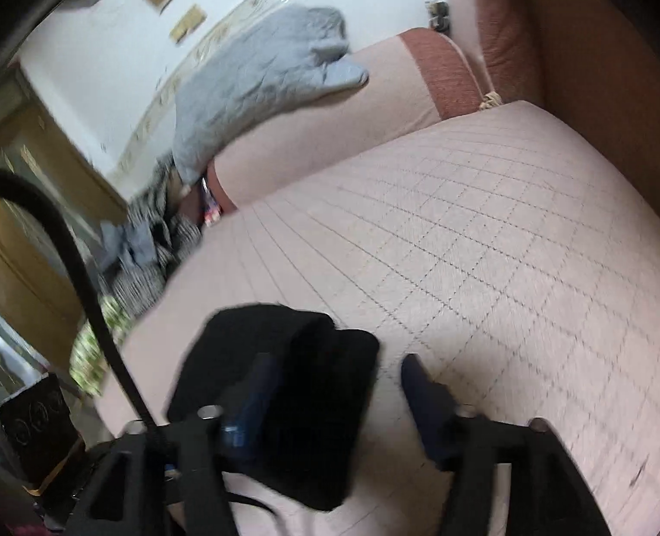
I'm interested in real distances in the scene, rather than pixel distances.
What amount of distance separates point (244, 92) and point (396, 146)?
40.4cm

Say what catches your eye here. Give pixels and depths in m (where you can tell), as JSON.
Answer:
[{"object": "pants", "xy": [289, 383]}, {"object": "grey blanket", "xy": [263, 76], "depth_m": 0.483}]

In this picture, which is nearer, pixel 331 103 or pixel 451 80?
pixel 451 80

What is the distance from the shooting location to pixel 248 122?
2.005ft

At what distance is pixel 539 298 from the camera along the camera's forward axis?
0.12 meters

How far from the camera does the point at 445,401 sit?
7.2 cm

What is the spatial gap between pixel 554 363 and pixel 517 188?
17.0 cm

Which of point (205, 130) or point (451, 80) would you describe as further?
point (205, 130)

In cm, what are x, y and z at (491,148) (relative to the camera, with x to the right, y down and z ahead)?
(19.7, -15.1, 26.0)

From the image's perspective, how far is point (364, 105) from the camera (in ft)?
1.60

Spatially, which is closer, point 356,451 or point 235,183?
point 356,451

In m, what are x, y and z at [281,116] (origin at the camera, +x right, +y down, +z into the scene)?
(-0.118, -0.373, 0.569)

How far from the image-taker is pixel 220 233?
687mm

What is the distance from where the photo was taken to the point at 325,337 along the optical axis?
16.3 cm

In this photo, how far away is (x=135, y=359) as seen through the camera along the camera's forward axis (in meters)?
0.44

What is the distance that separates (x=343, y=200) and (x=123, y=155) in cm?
139.9

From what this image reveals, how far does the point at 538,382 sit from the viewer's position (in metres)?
0.09

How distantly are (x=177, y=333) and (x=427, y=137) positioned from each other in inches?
20.53
